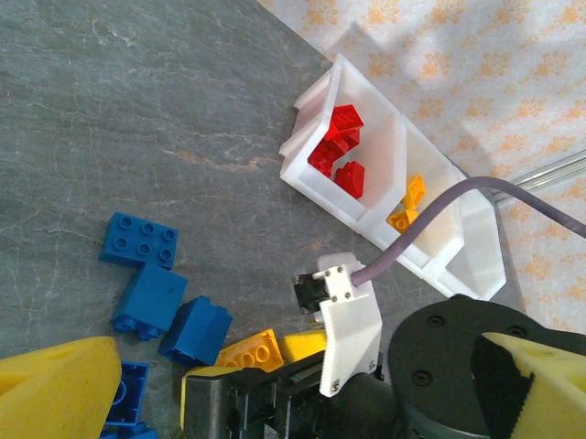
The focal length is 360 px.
Q: lateral offset of the blue brick at (x=149, y=302) from the end effector's fingertips.
[A] 0.093 metres to the right
[B] 0.093 metres to the left
[B] 0.093 metres to the left
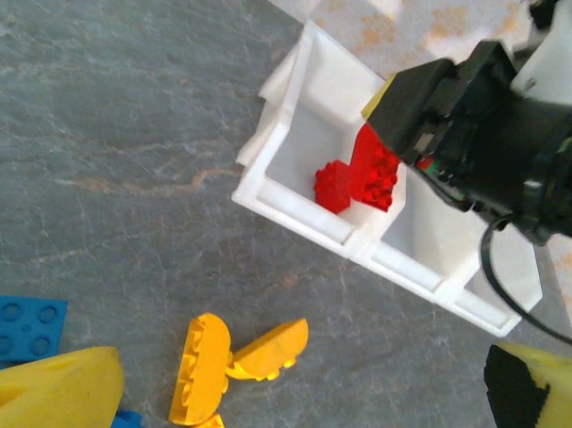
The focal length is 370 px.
Q: lateral offset of the yellow block at (x=201, y=384) from the end effector's fingertips.
[A] 0.058 metres to the left
[B] 0.058 metres to the right
[A] 0.058 metres to the left
